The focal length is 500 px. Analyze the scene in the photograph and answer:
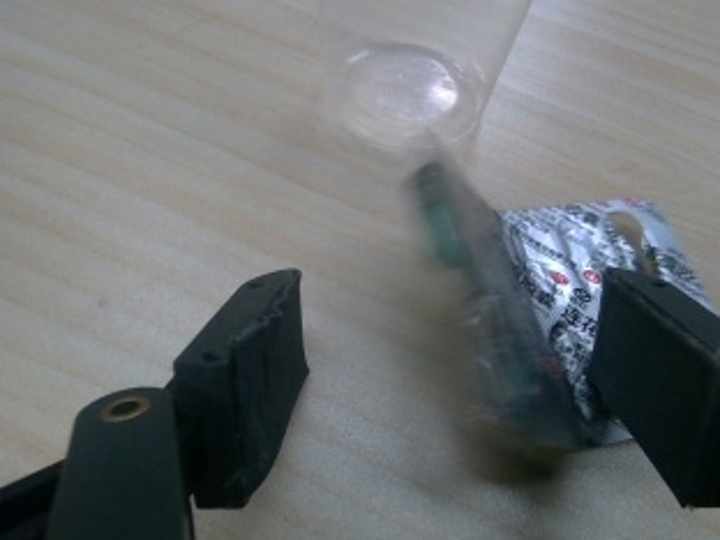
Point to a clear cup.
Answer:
(407, 88)

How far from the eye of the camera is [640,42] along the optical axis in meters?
0.18

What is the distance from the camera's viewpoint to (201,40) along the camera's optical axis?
0.518 ft

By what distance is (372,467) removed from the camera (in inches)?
3.99

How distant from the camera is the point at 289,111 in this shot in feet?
0.48

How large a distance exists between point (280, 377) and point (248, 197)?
0.206ft

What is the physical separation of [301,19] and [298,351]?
0.398ft

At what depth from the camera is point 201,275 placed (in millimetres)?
119

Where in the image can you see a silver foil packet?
(571, 268)

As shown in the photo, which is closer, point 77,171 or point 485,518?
point 485,518

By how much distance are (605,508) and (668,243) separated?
0.06 metres

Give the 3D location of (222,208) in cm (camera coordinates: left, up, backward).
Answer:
(3.4, 1.5, -12.9)

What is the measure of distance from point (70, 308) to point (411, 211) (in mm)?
82

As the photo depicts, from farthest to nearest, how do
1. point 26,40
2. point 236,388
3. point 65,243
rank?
1. point 26,40
2. point 65,243
3. point 236,388

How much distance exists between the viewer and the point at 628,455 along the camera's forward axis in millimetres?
105

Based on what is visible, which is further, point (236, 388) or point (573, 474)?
point (573, 474)

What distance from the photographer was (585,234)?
111 mm

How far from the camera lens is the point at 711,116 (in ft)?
0.53

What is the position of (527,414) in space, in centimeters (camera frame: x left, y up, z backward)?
(-3.0, -2.6, -8.9)
